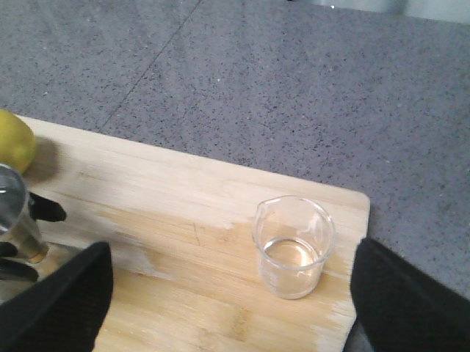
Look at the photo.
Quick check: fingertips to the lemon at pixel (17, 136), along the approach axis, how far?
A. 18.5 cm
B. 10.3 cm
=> A.
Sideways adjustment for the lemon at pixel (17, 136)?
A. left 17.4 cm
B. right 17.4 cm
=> A.
